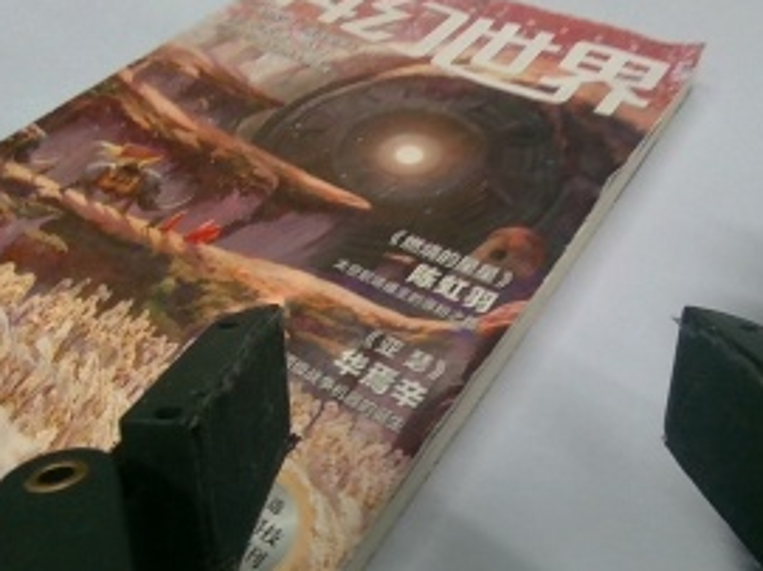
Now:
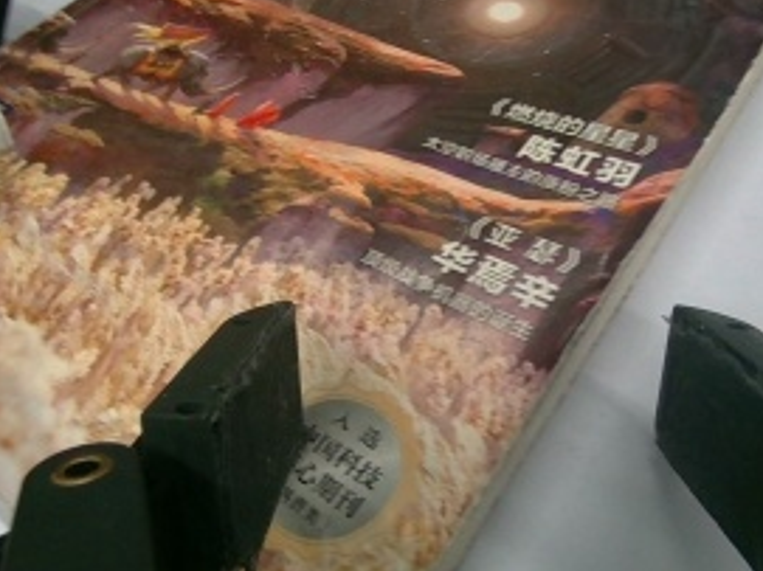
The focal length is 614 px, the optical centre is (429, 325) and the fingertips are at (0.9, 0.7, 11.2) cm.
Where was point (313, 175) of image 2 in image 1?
[244, 288]
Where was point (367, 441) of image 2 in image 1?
[273, 508]
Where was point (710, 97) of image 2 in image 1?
[553, 243]
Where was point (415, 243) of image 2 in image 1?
[322, 349]
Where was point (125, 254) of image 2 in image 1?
[83, 348]
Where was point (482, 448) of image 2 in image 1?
[359, 515]
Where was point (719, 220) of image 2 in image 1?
[558, 337]
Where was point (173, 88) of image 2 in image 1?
[130, 202]
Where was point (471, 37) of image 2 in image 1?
[380, 175]
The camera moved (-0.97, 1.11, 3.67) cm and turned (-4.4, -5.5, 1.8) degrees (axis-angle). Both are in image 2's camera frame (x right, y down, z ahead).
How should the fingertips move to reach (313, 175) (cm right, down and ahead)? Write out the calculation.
Same point in image 1: (244, 288)
Lens distortion: small
With the camera's turn undone = (244, 288) rotated by (4.4, 5.5, -1.8) degrees = (304, 247)
Disparity in y = 247 - 175 = 72 px
Pixels from centre = 247 - 325 = -78 px
Depth = (focal length * move down - pixels from centre * move ahead) / disparity = (614 * 1.11 - (-78) * 3.67) / 72 = (681.54 - (-286.26)) / 72 = 967.8 / 72 = 13.4 cm
Right of the camera = (x - centre x) * depth / focal length = (313 - 429) * 13.4 / 614 = -2.5 cm
Down from the camera = (y - centre y) * depth / focal length = (175 - 325) * 13.4 / 614 = -3.3 cm
Offset = (right, down, depth) - fingertips = (-2.5, -3.3, 13.4) - (0.9, 0.7, 11.2) = (-3.4, -4.0, 2.2) cm
Between the fingers? no
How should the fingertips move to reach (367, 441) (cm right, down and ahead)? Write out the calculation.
Same point in image 1: (273, 508)
Lens distortion: small, but the point shifts too little to triangulate reliably
Depth by eye ≈ 10.3 cm
Right of the camera = (x - centre x) * depth / focal length = (367 - 429) * 10.3 / 614 = -1.0 cm
Down from the camera = (y - centre y) * depth / focal length = (441 - 325) * 10.3 / 614 = 1.9 cm
Offset = (right, down, depth) - fingertips = (-1.0, 1.9, 10.3) - (0.9, 0.7, 11.2) = (-1.9, 1.2, -0.9) cm
Between the fingers? yes
